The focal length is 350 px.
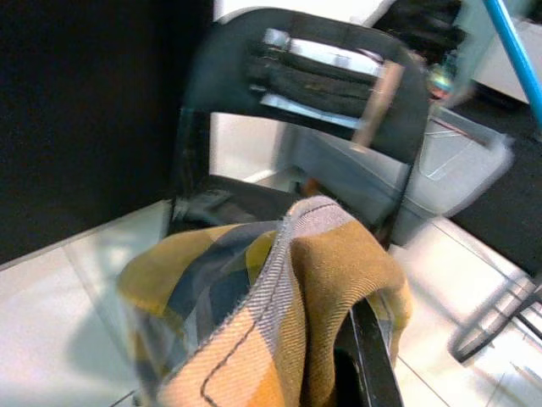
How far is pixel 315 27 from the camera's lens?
1.790 feet

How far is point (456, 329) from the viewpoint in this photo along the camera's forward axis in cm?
102.8

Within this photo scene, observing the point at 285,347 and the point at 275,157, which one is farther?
the point at 275,157

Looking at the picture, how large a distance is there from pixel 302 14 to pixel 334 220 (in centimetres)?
54.9

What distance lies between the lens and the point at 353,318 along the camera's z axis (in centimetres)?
7.3

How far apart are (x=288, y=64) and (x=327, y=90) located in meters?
0.075

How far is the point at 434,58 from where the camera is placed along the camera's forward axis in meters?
0.950

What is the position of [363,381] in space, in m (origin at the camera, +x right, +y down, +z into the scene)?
(0.016, 0.033, 0.064)

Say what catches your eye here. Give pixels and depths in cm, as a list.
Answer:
- cloth (296, 288): 7.4 cm

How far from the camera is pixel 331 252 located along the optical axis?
0.081 meters

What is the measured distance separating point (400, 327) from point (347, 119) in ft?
1.588

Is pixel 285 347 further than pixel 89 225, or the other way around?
pixel 89 225

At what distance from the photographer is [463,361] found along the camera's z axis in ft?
3.129

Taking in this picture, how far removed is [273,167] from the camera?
128.1 centimetres

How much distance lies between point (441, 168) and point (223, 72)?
2.113 ft

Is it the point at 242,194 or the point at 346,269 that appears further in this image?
the point at 242,194

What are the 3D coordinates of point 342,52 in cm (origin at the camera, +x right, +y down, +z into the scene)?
(10.5, -23.6, 54.0)

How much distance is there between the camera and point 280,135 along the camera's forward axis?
1.176 m
